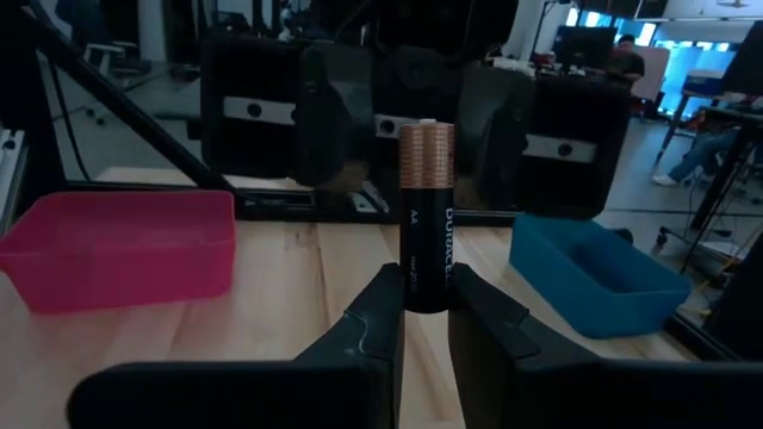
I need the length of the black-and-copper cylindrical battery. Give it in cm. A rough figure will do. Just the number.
5
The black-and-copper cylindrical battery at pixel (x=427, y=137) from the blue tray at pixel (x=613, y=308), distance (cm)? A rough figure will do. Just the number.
38
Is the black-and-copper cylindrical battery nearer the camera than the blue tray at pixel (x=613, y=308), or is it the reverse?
black-and-copper cylindrical battery
